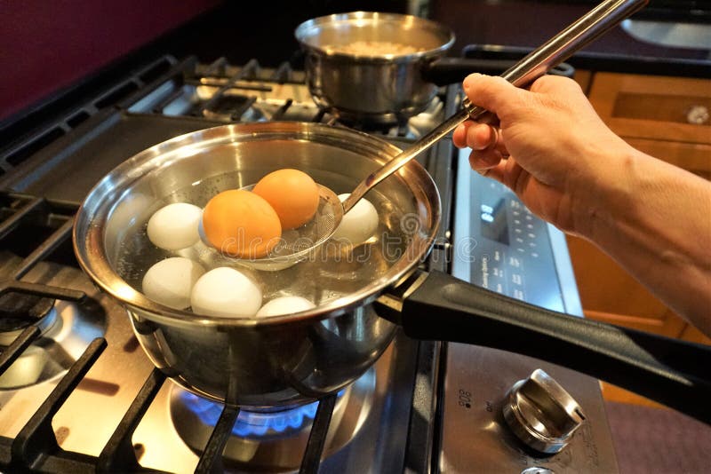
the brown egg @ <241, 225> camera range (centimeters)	43.9
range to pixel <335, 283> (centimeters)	43.6
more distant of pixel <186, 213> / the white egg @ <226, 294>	pixel <186, 213>
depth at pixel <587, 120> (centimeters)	46.3
